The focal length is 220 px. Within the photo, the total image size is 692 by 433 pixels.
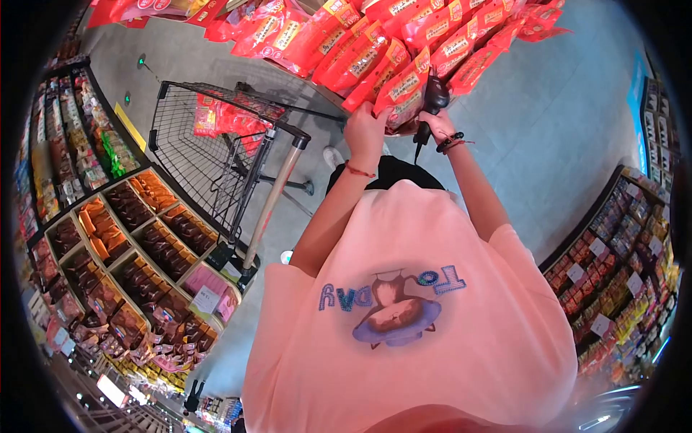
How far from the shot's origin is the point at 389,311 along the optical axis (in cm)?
19.8

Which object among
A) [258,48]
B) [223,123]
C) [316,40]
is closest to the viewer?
[316,40]

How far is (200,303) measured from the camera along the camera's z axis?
107.2 cm

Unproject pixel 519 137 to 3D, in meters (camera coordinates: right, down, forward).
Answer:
(1.149, -0.536, 1.129)

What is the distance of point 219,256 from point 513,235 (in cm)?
173.8

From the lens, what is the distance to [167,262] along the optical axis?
1080 millimetres

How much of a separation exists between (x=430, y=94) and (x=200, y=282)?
1574 mm

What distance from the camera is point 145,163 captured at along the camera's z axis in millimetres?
1502

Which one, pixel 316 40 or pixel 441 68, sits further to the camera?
pixel 441 68

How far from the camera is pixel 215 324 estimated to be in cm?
106.7

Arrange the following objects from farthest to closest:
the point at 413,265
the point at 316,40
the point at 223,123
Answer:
the point at 223,123 > the point at 316,40 > the point at 413,265

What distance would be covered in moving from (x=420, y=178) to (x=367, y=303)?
1.551 feet

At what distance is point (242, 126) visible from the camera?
831 millimetres

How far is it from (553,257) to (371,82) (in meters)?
2.204

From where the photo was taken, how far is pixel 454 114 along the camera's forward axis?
1139 millimetres

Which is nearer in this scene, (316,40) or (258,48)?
(316,40)

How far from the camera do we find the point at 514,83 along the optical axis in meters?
0.933

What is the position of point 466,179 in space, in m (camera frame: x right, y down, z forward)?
(0.211, -0.066, 0.364)

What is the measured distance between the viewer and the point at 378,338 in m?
0.174

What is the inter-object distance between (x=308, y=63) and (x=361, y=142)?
196mm

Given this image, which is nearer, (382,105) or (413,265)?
(413,265)

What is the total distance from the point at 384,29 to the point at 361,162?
0.256m

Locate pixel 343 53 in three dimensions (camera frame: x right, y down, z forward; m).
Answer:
(-0.014, -0.294, 0.323)
